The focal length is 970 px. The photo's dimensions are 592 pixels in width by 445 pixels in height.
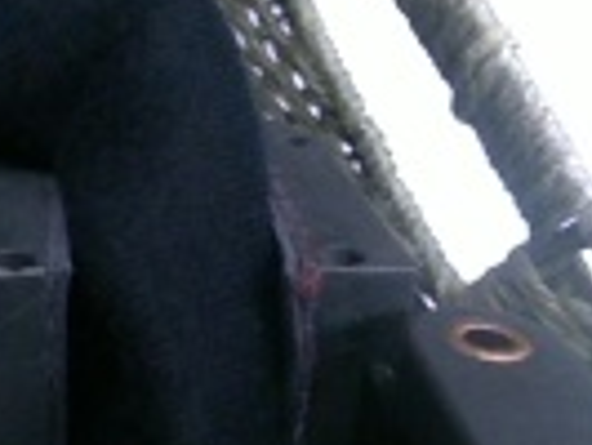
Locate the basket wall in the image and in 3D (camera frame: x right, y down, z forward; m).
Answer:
[456, 82], at (0.028, -0.026, 0.190)

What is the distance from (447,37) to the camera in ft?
0.62

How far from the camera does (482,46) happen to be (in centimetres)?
18.6

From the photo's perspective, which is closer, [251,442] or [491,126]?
[251,442]

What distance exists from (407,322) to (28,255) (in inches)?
1.30

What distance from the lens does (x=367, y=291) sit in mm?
90

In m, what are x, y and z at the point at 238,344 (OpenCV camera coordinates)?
(-0.006, 0.012, 0.093)

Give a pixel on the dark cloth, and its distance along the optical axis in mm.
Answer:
(158,309), 89 mm

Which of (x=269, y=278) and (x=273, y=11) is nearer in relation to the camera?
(x=269, y=278)

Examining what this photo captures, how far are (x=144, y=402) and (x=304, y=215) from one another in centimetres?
2.5

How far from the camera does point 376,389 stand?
0.09m

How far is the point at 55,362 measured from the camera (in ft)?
0.27

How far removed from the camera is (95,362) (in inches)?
3.59

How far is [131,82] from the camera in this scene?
0.313 feet

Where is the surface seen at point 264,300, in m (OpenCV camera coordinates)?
(-0.003, 0.008, 0.096)

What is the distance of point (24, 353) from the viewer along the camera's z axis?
0.08 metres

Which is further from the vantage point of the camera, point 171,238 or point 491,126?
point 491,126

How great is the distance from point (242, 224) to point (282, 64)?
0.518 feet

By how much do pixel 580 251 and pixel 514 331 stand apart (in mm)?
98
